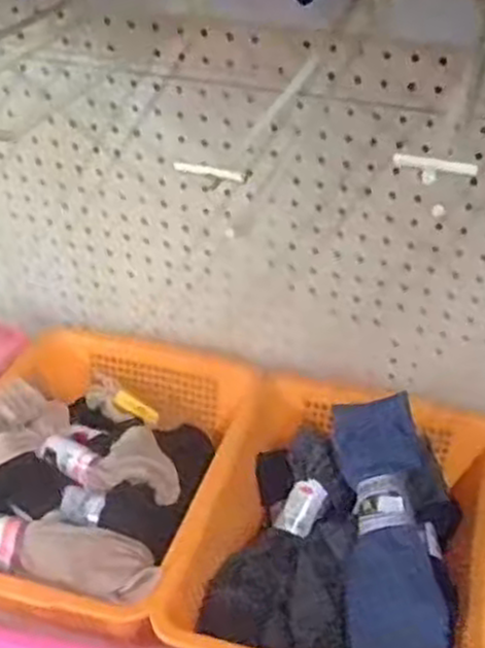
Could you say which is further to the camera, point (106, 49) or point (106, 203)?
point (106, 203)

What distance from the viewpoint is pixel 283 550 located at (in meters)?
0.745

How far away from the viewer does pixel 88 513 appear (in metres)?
0.793

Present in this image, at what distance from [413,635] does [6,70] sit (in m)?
0.701

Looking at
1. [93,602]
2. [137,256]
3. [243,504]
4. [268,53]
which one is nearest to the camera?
[93,602]

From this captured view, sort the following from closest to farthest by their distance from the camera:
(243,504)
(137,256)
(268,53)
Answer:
1. (268,53)
2. (243,504)
3. (137,256)

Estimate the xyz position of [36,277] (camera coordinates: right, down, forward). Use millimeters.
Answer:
(-263, -57, 1042)

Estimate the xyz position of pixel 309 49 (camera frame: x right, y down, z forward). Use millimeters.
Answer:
(62, -250, 773)

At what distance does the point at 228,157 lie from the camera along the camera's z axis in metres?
0.860

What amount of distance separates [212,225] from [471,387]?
35.3cm

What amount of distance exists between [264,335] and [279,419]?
0.123 metres

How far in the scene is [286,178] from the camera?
33.72 inches

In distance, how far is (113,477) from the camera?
800 mm

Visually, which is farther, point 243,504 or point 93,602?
point 243,504

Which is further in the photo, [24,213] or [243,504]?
[24,213]

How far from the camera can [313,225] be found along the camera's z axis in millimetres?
877

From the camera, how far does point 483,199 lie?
31.35 inches

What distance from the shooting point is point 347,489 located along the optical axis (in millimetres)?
788

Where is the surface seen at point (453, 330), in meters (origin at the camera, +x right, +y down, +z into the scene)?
(0.237, 0.008, 0.896)

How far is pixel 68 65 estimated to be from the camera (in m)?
0.857

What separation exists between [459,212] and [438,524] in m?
0.332

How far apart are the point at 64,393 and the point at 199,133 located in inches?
14.13

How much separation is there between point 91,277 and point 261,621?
0.500 meters
